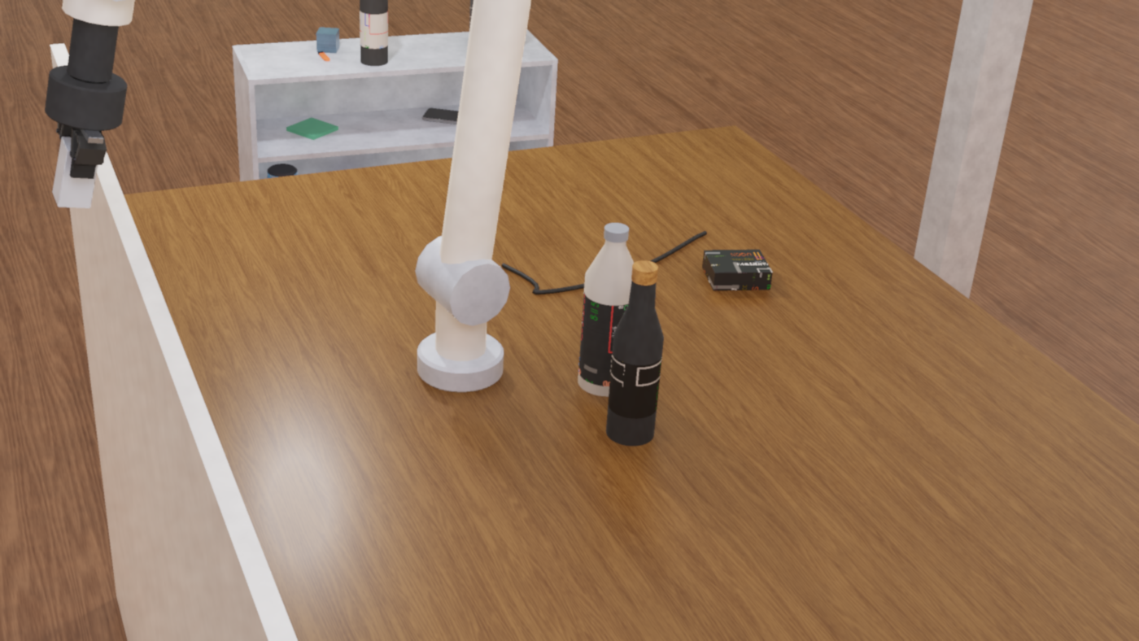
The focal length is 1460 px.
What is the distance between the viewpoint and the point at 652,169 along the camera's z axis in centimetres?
253.6

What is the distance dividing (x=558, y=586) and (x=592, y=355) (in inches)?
15.48

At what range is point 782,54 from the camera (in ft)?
18.522

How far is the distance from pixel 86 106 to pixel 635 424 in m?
0.727

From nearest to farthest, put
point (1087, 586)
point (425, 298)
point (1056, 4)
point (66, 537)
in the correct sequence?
point (1087, 586), point (425, 298), point (66, 537), point (1056, 4)

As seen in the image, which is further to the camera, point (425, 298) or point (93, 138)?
point (425, 298)

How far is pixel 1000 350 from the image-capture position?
2.046 metres

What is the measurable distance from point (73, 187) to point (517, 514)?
0.592 m

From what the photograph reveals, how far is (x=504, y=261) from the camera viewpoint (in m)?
2.198

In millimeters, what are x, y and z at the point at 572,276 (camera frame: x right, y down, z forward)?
(4, -64, 2167)

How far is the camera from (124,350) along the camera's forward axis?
1.805 m

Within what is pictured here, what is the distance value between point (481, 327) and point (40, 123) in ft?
10.644

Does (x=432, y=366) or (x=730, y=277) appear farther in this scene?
(x=730, y=277)

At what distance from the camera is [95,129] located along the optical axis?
1.458 m

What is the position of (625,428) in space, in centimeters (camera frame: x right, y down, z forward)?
(6.8, 13.1, 177.4)

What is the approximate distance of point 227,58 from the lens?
525.4 centimetres

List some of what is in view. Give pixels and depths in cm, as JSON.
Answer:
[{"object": "box", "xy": [736, 270], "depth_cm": 214.8}]

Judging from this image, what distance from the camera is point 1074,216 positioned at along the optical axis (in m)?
4.452
